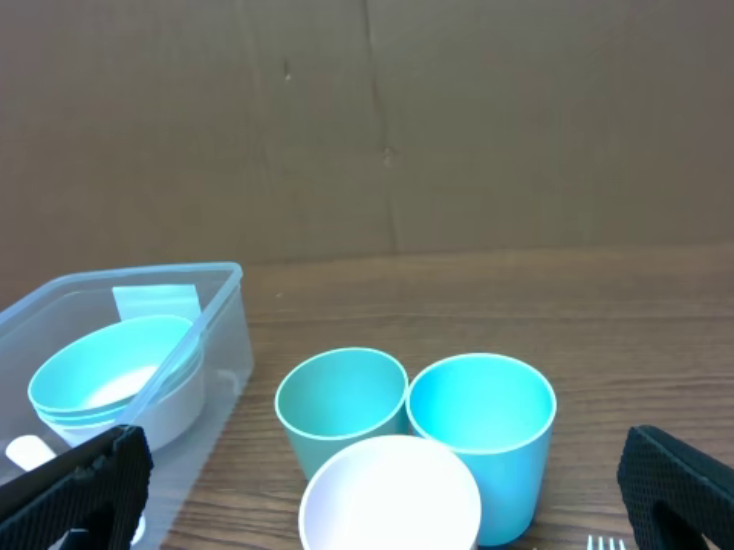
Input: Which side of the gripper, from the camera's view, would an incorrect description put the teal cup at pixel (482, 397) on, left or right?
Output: left
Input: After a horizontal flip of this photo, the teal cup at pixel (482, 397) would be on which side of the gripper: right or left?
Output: left
